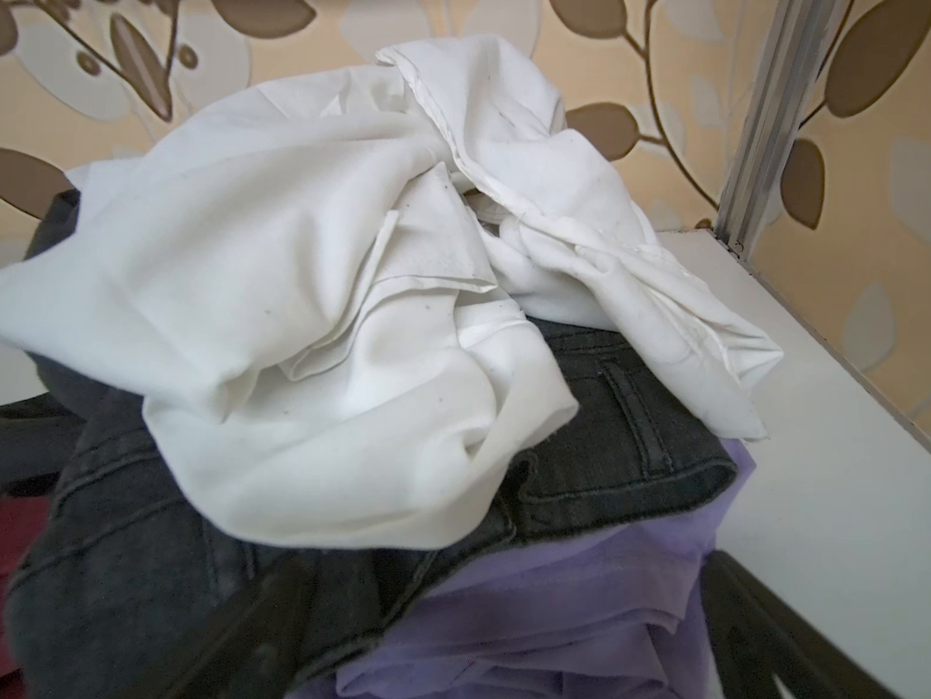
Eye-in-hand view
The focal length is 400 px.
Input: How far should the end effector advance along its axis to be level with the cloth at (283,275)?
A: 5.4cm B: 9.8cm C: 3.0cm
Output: A: 5.4cm
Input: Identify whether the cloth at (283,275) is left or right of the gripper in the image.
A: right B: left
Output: B: left
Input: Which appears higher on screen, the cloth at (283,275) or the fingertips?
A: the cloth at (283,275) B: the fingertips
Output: A: the cloth at (283,275)
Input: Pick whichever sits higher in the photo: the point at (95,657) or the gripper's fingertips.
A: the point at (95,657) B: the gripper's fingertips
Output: B: the gripper's fingertips
